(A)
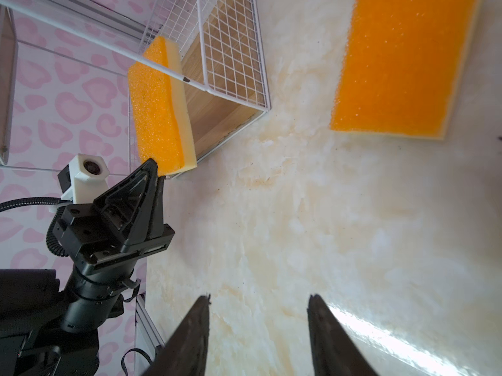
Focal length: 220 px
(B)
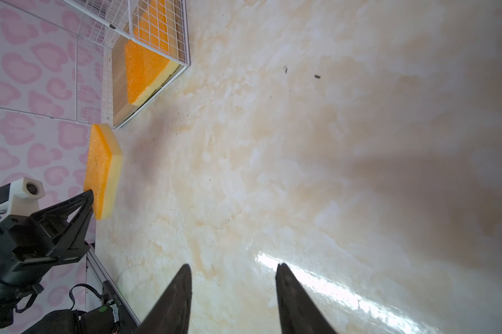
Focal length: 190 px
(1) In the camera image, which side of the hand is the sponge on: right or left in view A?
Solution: Right.
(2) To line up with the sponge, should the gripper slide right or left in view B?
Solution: Left.
